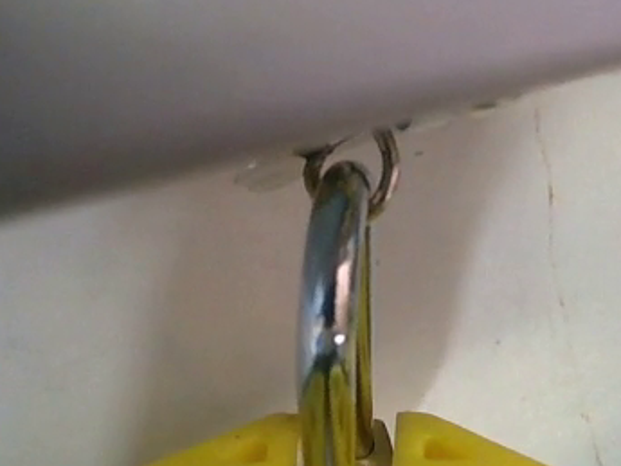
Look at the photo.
Input: Can you tell me which is farther away, the spot at pixel column 287, row 456 or the spot at pixel column 526, row 328?
Output: spot at pixel column 526, row 328
Input: I need the actual distance from the spot at pixel column 287, row 456 to the spot at pixel column 526, row 328, not the on-screen one. Use inches. Digits only.
Output: 3.0
Input: depth of the spot at pixel column 558, row 234 relative to the spot at pixel column 398, row 290, how much more
Use inches. Digits only.
Output: 1.1
Input: Which lies at a shorter distance from the camera: the spot at pixel column 404, row 254 or the spot at pixel column 9, row 317?
Output: spot at pixel column 9, row 317
Input: Say the depth of the spot at pixel column 456, row 206. Use inches. Digits only.
Output: 5.3
Input: Distance between the spot at pixel column 398, row 290 and the spot at pixel column 9, row 317 please
Use inches. Digits only.
Output: 2.5
